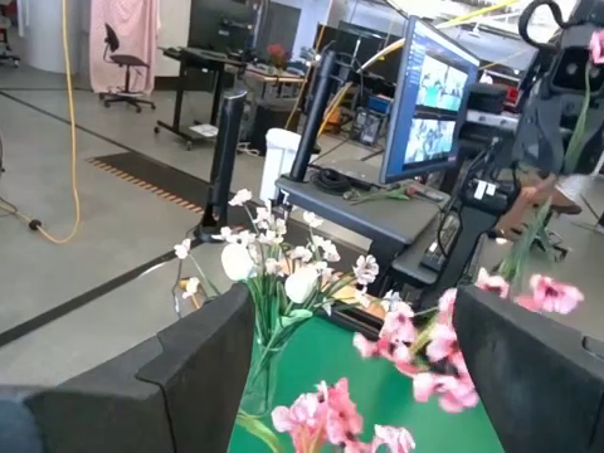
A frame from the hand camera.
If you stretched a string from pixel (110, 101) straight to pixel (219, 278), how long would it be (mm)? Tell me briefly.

The real-world distance between pixel (110, 101) and pixel (219, 278) is approximately 3528 millimetres.

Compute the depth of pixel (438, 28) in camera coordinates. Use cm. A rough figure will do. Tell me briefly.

Pixel (438, 28) sits 107 centimetres from the camera.

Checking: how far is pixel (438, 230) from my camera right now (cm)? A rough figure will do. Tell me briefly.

Pixel (438, 230) lies at roughly 126 centimetres from the camera.

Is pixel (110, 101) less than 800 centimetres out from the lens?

yes

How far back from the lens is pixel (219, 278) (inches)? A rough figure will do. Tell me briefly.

The distance from the camera to pixel (219, 278) is 94 inches.

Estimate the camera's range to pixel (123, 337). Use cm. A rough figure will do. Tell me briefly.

Looking through the camera, pixel (123, 337) is about 185 centimetres away.

